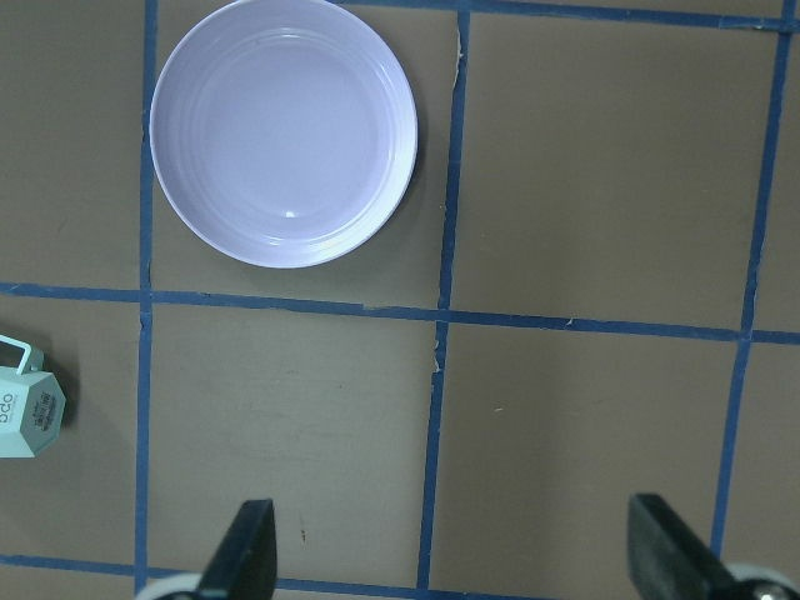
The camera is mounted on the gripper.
to reach the plate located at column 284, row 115 the gripper should move how much each direction in its frame
0.107 m left, 0.169 m up, 0.311 m forward.
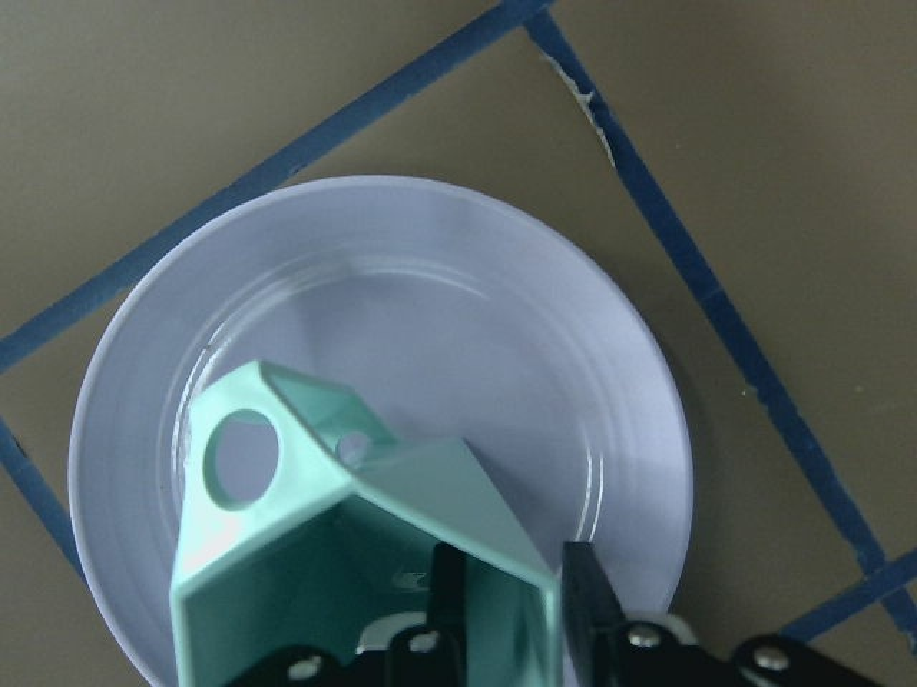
to reach the plate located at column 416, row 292 the gripper should move how much each direction in its frame
0.029 m left, 0.068 m up, 0.075 m forward.
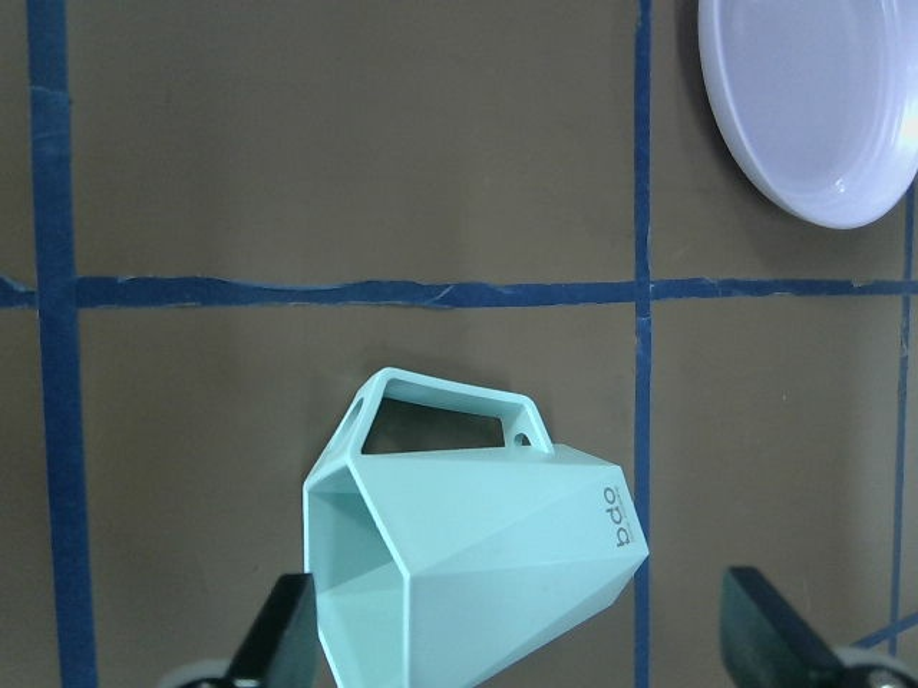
to reach the plate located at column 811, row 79 the gripper should move how much each direction in its frame
0.179 m right, 0.181 m up, 0.231 m forward.
